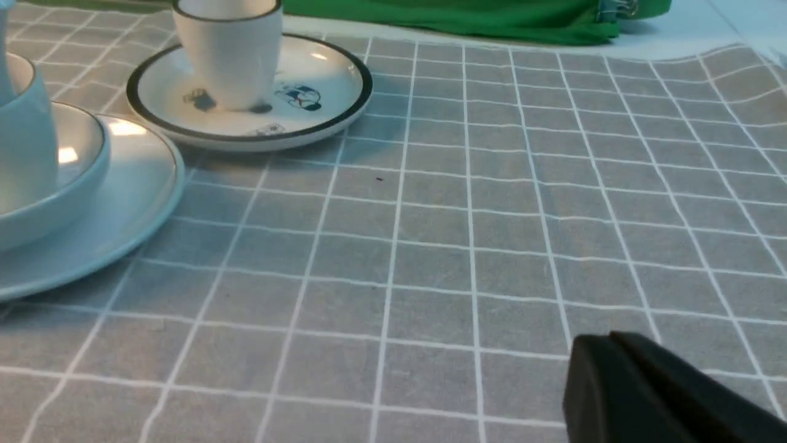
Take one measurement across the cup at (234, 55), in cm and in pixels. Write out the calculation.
Real size ≈ 6.4 cm
Edge pixels: (187, 55), (278, 55)
Apparent size = 278 - 187 = 91 px
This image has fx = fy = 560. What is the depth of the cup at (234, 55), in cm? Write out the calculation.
Distance = focal length · real size / apparent size = 560 · 6.4 / 91 = 39.4 cm
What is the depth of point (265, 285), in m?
0.298
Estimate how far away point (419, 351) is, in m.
0.272
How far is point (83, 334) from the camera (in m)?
0.267
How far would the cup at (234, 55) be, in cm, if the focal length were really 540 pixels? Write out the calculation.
Distance = focal length · real size / apparent size = 540 · 6.4 / 91 = 38.0 cm
